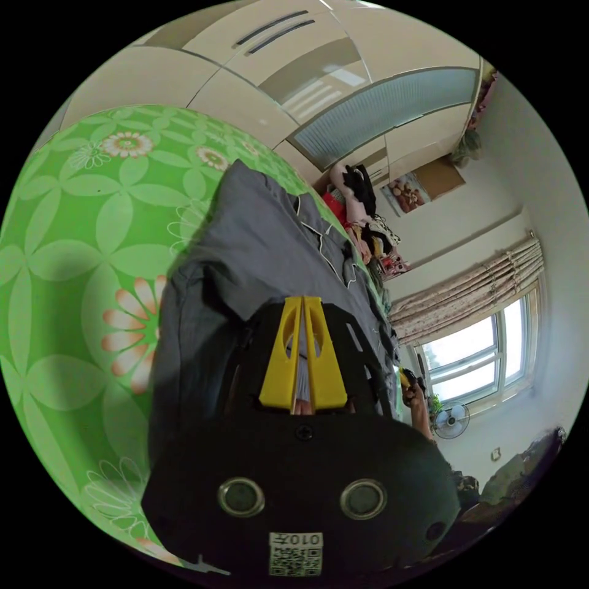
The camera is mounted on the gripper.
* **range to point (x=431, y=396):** 84.2 in
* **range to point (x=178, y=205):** 6.0 in
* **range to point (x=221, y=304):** 6.0 in
